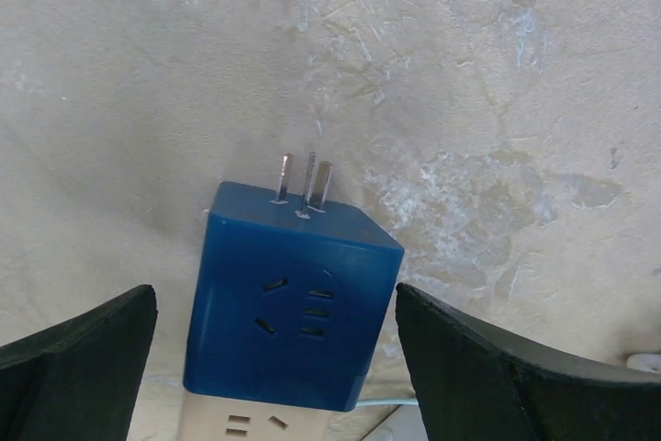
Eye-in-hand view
Q1. For reaching the white adapter seen at (218,418), does the blue adapter seen at (301,259) go up or down in the picture?
A. down
B. up
A1. A

Q2. The gripper's maximum opening is 3 centimeters. Is the blue adapter seen at (301,259) narrow enough to go between the fingers?
A. No
B. Yes
A2. A

